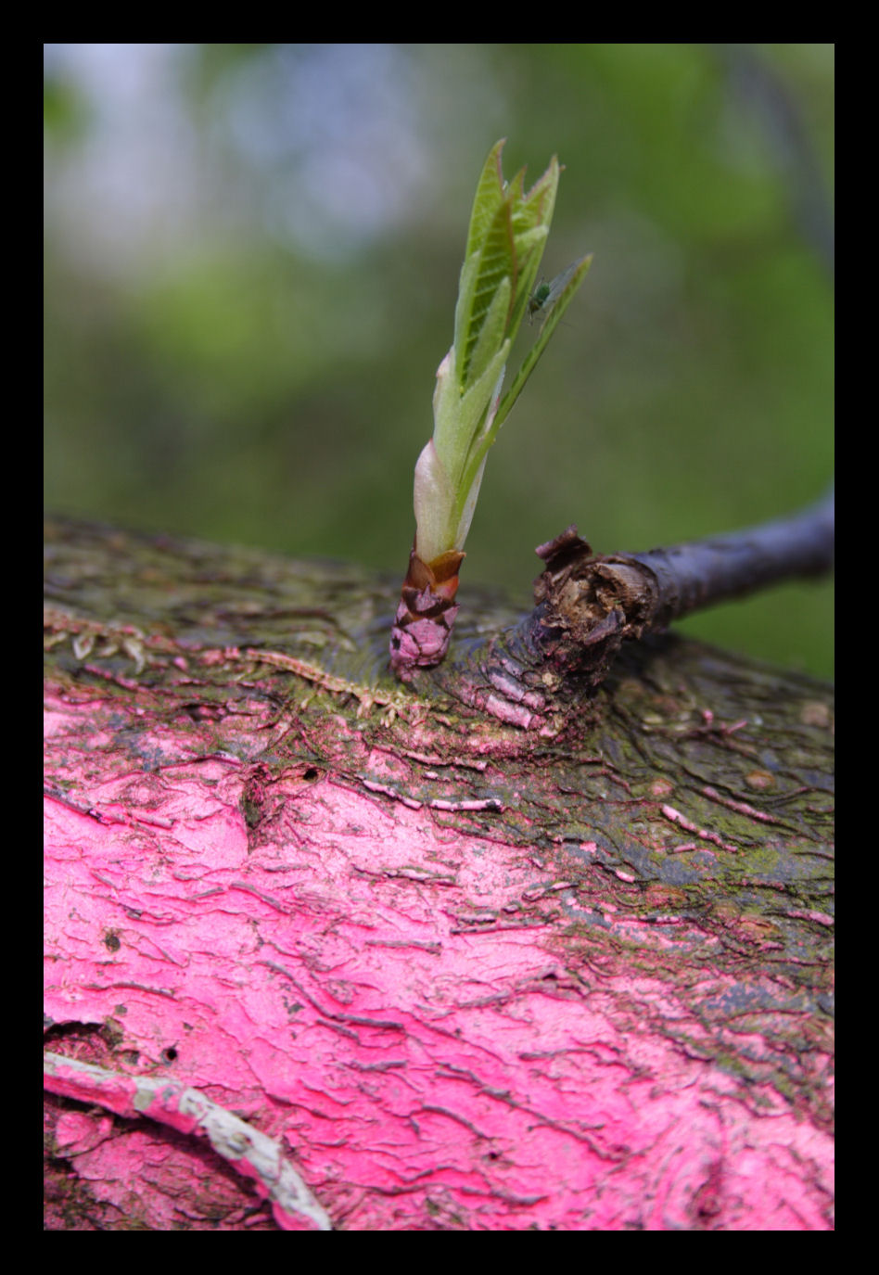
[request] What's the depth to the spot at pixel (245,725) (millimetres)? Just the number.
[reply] 105
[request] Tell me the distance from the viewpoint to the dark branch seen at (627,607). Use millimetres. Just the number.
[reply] 102
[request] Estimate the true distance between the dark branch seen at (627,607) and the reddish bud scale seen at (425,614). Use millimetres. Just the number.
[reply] 19
